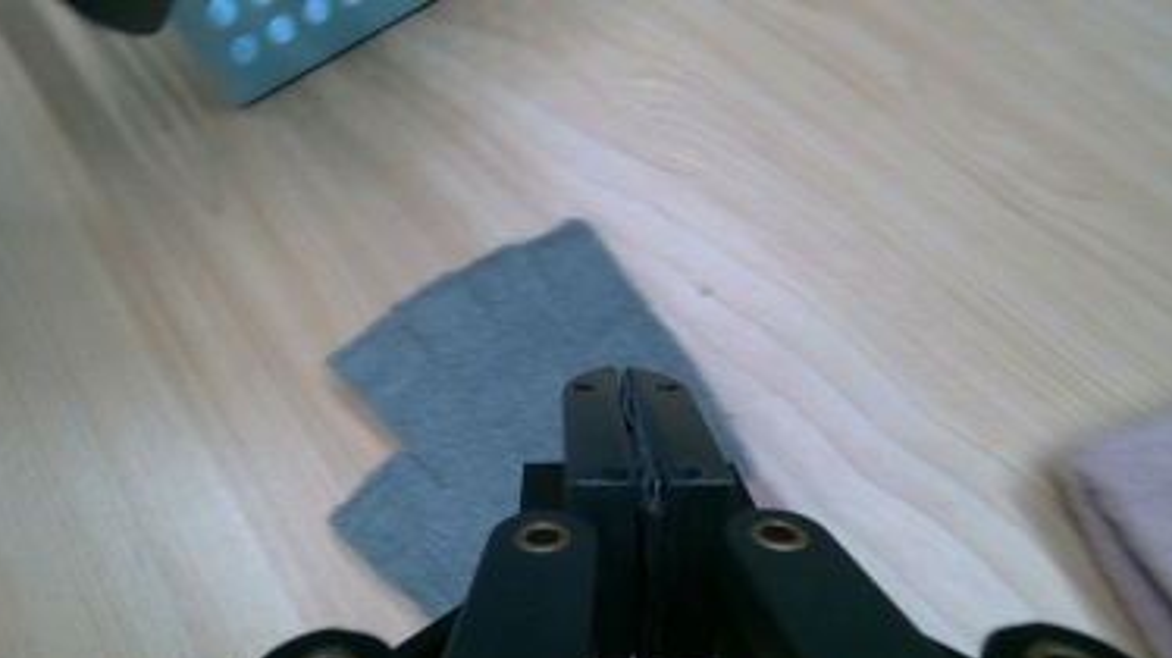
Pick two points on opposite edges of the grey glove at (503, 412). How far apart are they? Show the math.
True size ≈ 9.7 cm
Edges: (365, 483), (666, 329)
Size in the image = √((666 - 365)² + (483 - 329)²) = 338 px
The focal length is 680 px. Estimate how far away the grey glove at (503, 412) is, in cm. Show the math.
Distance = focal length · true size / size in the image = 680 · 9.7 / 338 = 19.5 cm
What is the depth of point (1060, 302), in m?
0.21
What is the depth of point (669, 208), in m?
0.23
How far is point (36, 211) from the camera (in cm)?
24.3
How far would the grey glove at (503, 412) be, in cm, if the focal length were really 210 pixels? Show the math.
Distance = focal length · true size / size in the image = 210 · 9.7 / 338 = 6.0 cm
